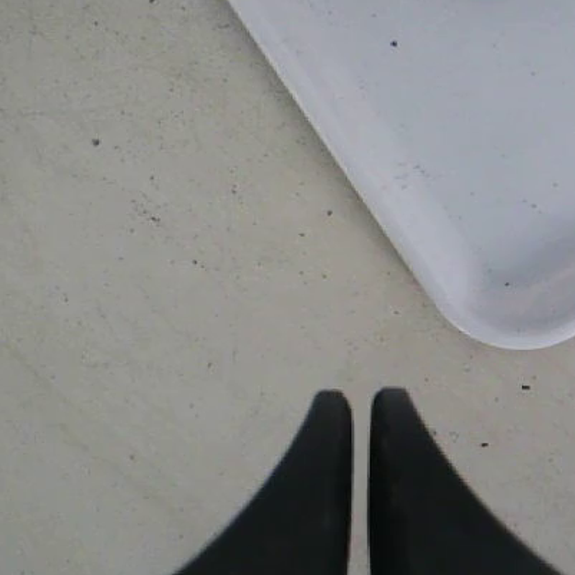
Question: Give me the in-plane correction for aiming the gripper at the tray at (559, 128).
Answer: right 0.065 m; up 0.030 m

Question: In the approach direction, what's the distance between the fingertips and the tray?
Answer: around 0.125 m

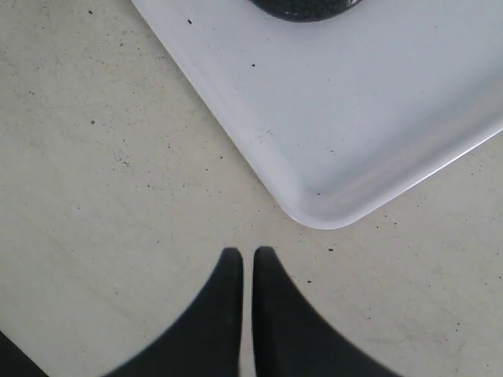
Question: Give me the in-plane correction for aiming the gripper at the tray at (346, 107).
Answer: right 0.059 m; up 0.028 m

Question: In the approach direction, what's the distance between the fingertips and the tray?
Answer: around 0.126 m

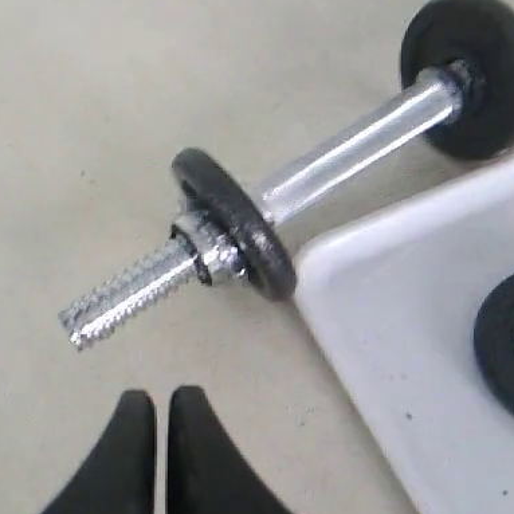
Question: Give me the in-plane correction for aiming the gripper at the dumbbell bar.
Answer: right 0.166 m; up 0.048 m

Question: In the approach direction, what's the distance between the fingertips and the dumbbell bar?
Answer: around 0.265 m

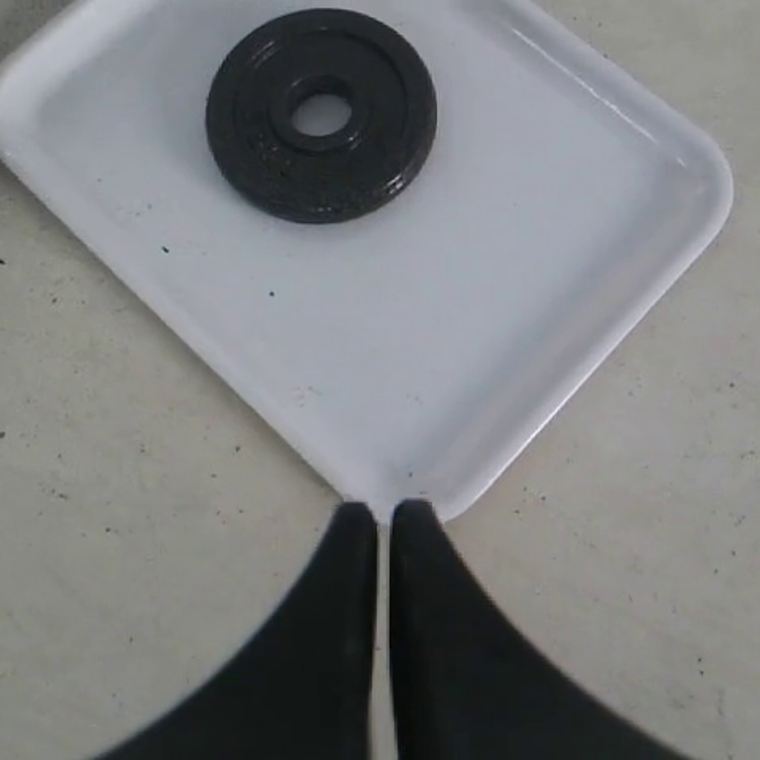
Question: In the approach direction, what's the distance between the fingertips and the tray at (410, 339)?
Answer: around 0.180 m

